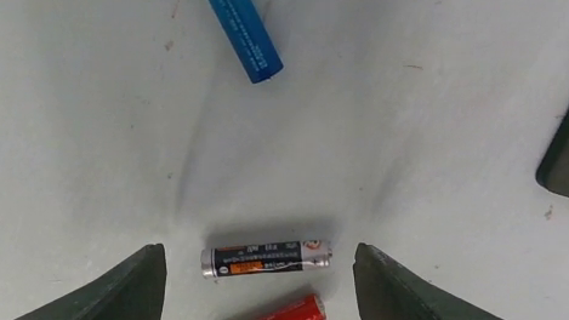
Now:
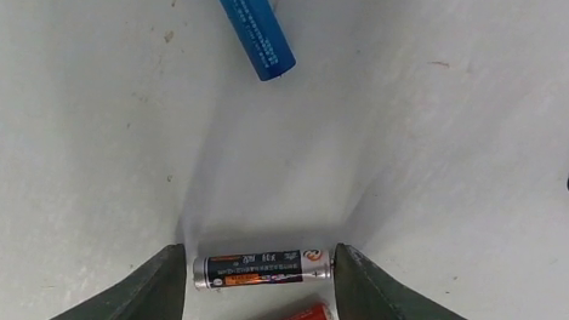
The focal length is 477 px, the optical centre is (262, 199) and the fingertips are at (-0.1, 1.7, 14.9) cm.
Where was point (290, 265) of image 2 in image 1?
[291, 254]
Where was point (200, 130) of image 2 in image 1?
[198, 129]
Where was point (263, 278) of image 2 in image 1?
[266, 266]
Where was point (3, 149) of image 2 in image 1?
[16, 150]
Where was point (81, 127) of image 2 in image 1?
[89, 129]
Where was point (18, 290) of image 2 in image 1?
[27, 284]
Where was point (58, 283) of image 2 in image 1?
[65, 277]
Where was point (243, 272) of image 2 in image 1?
[247, 260]
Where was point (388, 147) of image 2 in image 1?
[369, 143]
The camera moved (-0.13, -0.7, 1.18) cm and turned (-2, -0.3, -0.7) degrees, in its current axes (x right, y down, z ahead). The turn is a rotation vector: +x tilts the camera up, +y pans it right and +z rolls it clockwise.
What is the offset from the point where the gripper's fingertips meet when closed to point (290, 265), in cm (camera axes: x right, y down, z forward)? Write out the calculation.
In image 1: (291, 254)
Lens distortion: small
With the camera's turn undone = (291, 254) rotated by (2, 0.3, 0.7) degrees = (293, 238)
Disparity in y = 238 − 265 = -27 px
Pixels from centre = 238 − 199 = 39 px
Depth = (focal length × move down − pixels from centre × move ahead) / disparity = (477 × (-0.7) − 39 × 1.18) / (-27) = (-333.9 − 46.02) / (-27) = -379.92 / (-27) = 14.1 cm
Right of the camera = (x − centre x) × depth / focal length = (290 − 262) × 14.1 / 477 = 0.8 cm
Down from the camera = (y − centre y) × depth / focal length = (265 − 199) × 14.1 / 477 = 2.0 cm
From the fingertips = (right, down, depth) − fingertips = (0.8, 2.0, 14.1) − (-0.1, 1.7, 14.9) = (0.9, 0.3, -0.8) cm
Between the fingers? yes
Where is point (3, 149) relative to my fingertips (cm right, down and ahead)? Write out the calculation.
In image 1: (16, 150)
Lens distortion: small
With the camera's turn undone = (16, 150) rotated by (2, 0.3, 0.7) degrees = (19, 130)
Disparity in y = 130 − 149 = -19 px
Pixels from centre = 130 − 199 = -69 px
Depth = (focal length × move down − pixels from centre × move ahead) / disparity = (477 × (-0.7) − (-69) × 1.18) / (-19) = (-333.9 − (-81.42)) / (-19) = -252.48 / (-19) = 13.3 cm
Right of the camera = (x − centre x) × depth / focal length = (3 − 262) × 13.3 / 477 = -7.2 cm
Down from the camera = (y − centre y) × depth / focal length = (149 − 199) × 13.3 / 477 = -1.4 cm
From the fingertips = (right, down, depth) − fingertips = (-7.2, -1.4, 13.3) − (-0.1, 1.7, 14.9) = (-7.1, -3.1, -1.6) cm
Between the fingers? no
